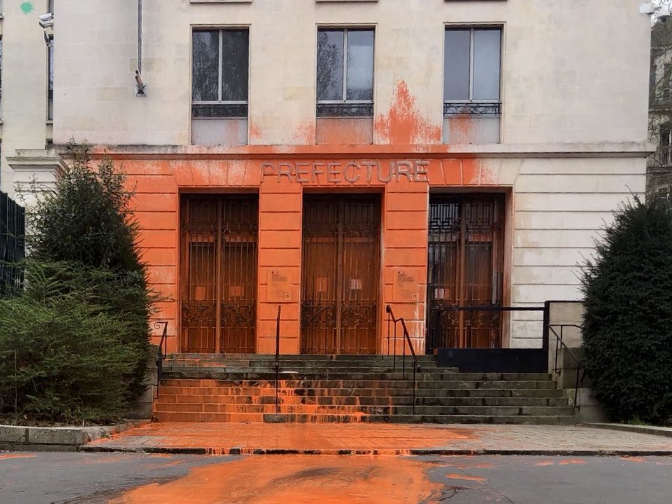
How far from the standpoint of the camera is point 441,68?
610 inches

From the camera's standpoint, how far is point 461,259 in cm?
1602

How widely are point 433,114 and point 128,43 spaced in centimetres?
749

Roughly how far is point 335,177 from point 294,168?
97 cm

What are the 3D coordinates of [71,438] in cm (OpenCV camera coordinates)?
(-334, 236, 837)

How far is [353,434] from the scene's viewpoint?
973cm

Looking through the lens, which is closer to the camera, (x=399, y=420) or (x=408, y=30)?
(x=399, y=420)

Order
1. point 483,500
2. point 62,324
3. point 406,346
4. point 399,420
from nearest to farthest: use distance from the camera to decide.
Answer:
point 483,500 < point 62,324 < point 399,420 < point 406,346

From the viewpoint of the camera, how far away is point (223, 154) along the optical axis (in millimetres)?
15536

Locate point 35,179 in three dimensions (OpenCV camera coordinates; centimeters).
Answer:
(-696, -168, 1537)

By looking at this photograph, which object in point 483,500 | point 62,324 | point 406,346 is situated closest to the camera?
point 483,500

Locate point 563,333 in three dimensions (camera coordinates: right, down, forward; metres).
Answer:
(4.48, 1.60, 12.99)

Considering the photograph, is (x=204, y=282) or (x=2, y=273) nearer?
(x=2, y=273)

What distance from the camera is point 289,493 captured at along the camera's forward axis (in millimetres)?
5924

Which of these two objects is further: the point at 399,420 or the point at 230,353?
the point at 230,353

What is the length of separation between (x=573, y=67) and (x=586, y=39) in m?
0.72

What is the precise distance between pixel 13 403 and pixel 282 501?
5.35 meters

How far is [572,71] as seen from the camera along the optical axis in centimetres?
1546

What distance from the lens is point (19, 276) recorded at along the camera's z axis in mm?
11777

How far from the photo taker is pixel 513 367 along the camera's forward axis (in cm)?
1330

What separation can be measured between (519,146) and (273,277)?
6464mm

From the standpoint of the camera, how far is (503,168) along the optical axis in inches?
605

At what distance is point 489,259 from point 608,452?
795 cm
